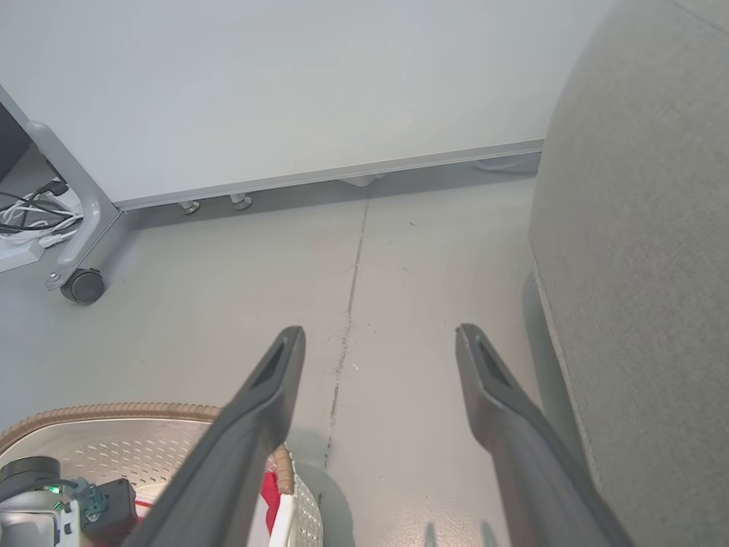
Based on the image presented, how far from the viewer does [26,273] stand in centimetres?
72.7

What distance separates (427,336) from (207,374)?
0.916 feet

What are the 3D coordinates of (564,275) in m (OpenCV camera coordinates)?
(0.137, 0.001, 0.253)

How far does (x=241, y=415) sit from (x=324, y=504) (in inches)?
12.96

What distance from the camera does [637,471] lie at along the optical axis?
0.168m

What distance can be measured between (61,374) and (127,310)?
0.394 ft

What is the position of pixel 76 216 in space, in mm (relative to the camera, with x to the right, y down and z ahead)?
(-625, -123, 812)

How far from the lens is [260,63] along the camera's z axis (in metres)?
0.486

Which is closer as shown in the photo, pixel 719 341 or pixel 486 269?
pixel 719 341

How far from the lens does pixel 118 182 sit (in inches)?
25.13

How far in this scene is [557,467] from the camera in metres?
0.064

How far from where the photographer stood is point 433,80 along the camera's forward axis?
0.493m

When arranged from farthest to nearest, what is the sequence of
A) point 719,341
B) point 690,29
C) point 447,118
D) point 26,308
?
point 26,308, point 447,118, point 690,29, point 719,341

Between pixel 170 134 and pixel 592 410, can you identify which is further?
pixel 170 134

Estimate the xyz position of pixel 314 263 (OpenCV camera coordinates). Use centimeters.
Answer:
(-7.8, -1.5, 57.3)

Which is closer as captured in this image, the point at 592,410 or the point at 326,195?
the point at 592,410

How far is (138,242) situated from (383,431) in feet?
1.948

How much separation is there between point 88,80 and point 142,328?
353 millimetres

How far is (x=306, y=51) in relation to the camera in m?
0.472

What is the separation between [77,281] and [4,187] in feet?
2.588

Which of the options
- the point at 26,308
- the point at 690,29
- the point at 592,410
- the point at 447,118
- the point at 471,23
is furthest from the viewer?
the point at 26,308

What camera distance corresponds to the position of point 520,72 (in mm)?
479

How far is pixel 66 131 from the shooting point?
22.31 inches
